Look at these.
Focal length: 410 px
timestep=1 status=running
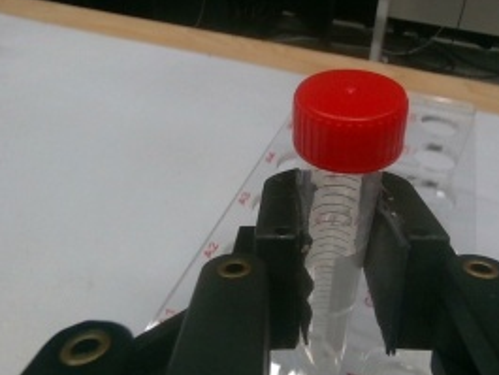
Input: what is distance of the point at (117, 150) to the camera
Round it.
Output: 28 cm
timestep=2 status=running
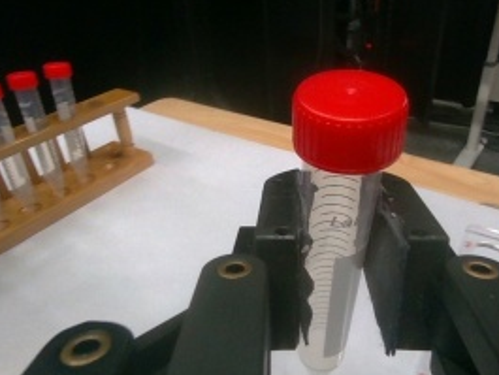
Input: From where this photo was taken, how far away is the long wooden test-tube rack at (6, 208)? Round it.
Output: 41 cm
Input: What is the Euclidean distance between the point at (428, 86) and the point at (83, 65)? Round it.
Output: 124 cm
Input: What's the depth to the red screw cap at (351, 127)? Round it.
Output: 5 cm
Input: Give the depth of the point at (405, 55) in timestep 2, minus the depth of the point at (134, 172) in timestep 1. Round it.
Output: 150 cm
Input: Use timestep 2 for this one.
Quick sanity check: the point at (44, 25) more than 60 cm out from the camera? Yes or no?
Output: yes
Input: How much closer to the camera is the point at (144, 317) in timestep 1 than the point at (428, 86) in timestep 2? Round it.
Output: 135 cm
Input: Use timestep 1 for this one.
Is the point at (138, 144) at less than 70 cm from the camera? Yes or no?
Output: yes
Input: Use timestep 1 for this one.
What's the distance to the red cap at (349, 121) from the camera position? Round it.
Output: 5 cm
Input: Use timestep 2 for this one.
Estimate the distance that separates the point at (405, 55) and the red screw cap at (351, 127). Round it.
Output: 193 cm
